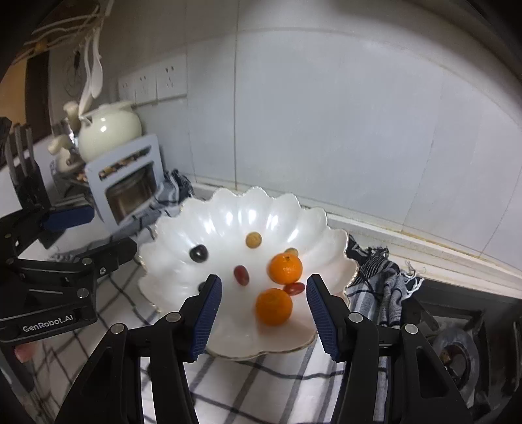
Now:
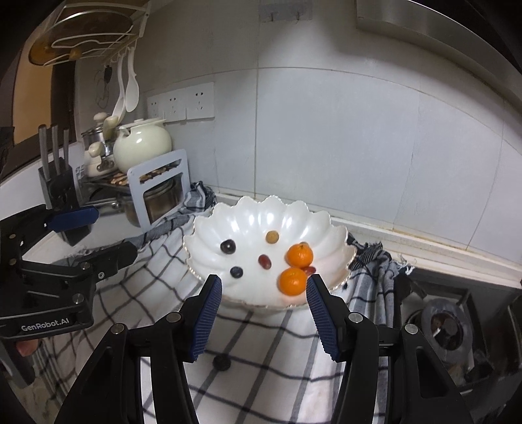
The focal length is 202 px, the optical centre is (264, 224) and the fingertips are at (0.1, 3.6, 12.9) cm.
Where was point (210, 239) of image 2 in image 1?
[176, 244]
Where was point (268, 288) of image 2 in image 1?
[244, 314]
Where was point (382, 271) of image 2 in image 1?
[387, 290]
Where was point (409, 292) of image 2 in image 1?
[418, 321]
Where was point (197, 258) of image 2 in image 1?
[157, 272]
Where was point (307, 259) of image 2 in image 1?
[294, 275]
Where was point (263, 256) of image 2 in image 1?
[240, 268]
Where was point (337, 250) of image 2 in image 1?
[334, 261]
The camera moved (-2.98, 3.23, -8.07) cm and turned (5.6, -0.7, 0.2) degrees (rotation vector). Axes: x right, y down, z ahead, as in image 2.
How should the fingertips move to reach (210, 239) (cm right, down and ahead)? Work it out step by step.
In image 1: (176, 244)
Lens distortion: too large to triangulate
Depth by eye ~ 37.0 cm
Right of the camera ~ -10.1 cm
Down from the camera ~ 2.8 cm
Offset = (right, down, depth) - fingertips = (-10.1, 2.8, 37.0) - (0.1, 3.6, 12.9) = (-10.2, -0.8, 24.1) cm
Between the fingers? no
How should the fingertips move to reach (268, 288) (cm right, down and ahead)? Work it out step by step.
In image 1: (244, 314)
Lens distortion: too large to triangulate
Depth by eye ~ 31.0 cm
Right of the camera ~ 0.8 cm
Down from the camera ~ 10.2 cm
Offset = (right, down, depth) - fingertips = (0.8, 10.2, 31.0) - (0.1, 3.6, 12.9) = (0.7, 6.6, 18.1) cm
Between the fingers? no
